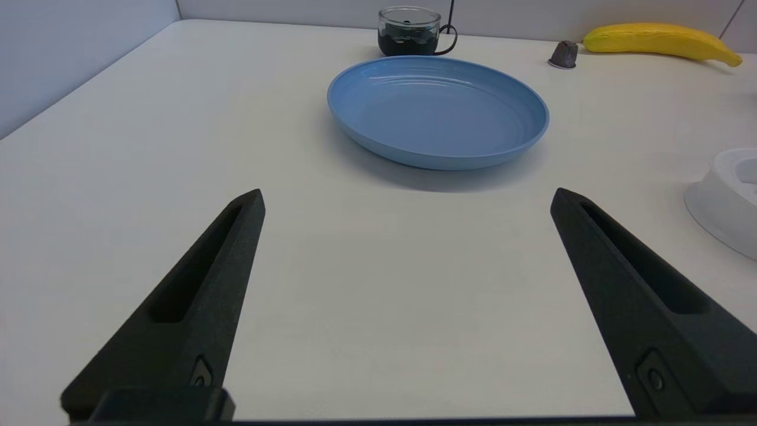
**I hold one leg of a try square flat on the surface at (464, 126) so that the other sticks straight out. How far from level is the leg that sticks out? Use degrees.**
88 degrees

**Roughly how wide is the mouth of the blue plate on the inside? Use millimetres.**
191 millimetres

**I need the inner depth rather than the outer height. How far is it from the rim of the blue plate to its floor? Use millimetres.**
25 millimetres

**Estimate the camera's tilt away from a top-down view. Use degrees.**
48 degrees

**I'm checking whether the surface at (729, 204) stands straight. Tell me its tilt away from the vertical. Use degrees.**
2 degrees

